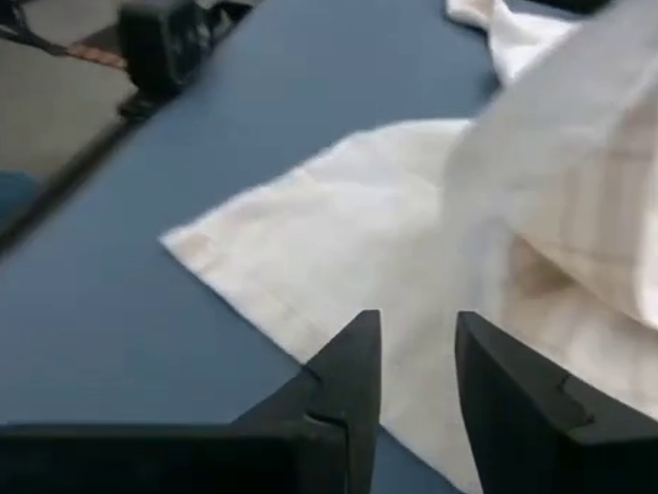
[INFO] depth order the surface at [136, 360] vs the surface at [425, 22] - farther: surface at [425, 22]
[INFO] farther of the surface at [6, 20] and the surface at [290, 12]: surface at [6, 20]
[INFO] the surface at [6, 20] to the surface at [425, 22] dist (centimeters): 209.7
